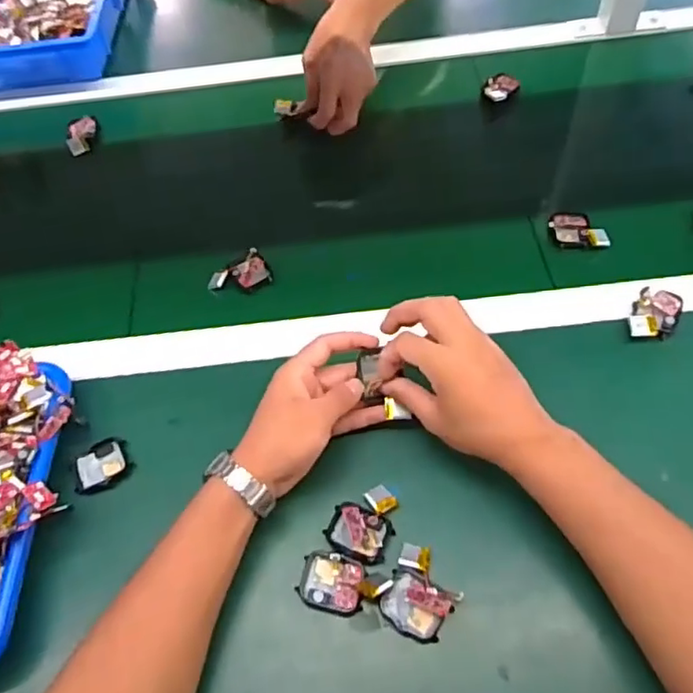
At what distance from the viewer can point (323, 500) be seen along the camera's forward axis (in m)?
0.47

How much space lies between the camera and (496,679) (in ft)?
1.32

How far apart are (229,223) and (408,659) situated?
0.58 meters

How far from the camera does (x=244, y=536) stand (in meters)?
0.43

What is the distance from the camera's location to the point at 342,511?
45.2cm

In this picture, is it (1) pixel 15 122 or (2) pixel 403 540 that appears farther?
(1) pixel 15 122

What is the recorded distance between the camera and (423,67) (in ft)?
3.20

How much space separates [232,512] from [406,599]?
5.35 inches

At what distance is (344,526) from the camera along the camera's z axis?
0.45 metres

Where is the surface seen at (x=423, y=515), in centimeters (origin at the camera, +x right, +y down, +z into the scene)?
(5.8, 12.7, 45.8)

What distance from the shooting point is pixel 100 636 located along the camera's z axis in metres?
0.38

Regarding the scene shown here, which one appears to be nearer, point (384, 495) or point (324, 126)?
point (384, 495)

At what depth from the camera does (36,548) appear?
463 millimetres

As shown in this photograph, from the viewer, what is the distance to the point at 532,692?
1.299 ft

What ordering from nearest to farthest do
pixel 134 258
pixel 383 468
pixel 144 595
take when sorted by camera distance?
pixel 144 595 → pixel 383 468 → pixel 134 258

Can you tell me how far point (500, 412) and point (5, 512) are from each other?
36.5cm

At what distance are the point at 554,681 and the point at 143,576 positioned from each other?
0.28 meters

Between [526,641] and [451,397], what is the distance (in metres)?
0.17

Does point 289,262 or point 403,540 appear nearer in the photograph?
point 403,540

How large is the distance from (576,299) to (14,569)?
0.50 metres

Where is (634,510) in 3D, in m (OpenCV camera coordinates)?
(0.179, 0.102, 0.379)

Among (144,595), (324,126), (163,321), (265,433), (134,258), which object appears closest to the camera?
(144,595)

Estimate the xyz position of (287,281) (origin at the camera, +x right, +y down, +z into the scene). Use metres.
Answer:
(-0.059, -0.065, 0.609)
